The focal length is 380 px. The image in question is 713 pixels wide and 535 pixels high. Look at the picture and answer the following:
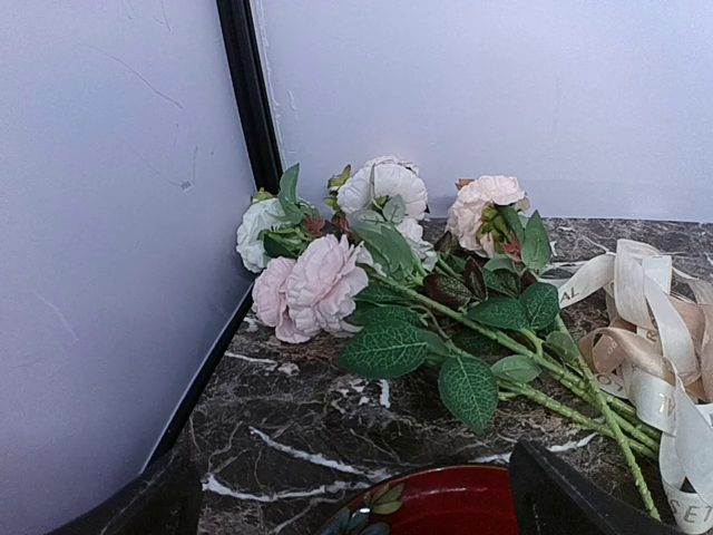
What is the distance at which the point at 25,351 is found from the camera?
163 millimetres

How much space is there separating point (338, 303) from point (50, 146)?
0.22m

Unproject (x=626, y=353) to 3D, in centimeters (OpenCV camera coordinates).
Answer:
(16.1, 4.9, 17.5)

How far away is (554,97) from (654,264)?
22.8 centimetres

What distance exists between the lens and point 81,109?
0.662 ft

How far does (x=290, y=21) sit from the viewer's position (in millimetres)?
378

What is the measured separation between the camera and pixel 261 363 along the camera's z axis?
28.0 cm

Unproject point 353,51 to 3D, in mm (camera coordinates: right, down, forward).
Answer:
(8, -247, 387)

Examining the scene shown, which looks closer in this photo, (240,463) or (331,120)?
(240,463)

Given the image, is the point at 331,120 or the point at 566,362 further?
the point at 331,120

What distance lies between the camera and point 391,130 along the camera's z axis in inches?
16.89

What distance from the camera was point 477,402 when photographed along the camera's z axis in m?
0.18

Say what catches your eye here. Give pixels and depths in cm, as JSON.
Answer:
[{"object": "tan-pink ribbon", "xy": [607, 347], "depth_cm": 18.4}, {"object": "red bowl", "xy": [446, 502], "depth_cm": 16.3}, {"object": "flowers", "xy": [378, 262], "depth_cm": 29.8}]

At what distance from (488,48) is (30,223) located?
0.44 meters

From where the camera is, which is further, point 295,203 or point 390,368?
point 295,203

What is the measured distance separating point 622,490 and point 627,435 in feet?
0.11

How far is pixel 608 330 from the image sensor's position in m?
0.18

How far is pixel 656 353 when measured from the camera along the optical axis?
0.17 m
